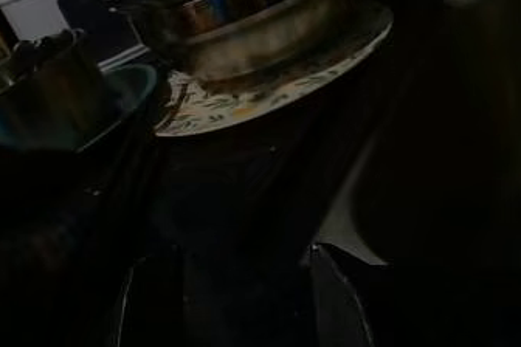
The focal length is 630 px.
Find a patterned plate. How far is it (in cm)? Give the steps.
Pixel: (207, 112)
Opposite edges: (166, 112), (388, 32)
Apparent size = √((388 - 166)² + (112 - 32)²) = 236 px
True size ≈ 15.7 cm
Depth = focal length · true size / apparent size = 630 · 15.7 / 236 = 41.9 cm
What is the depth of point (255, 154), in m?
0.338
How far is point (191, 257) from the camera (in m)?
0.274
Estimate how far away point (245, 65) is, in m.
0.407
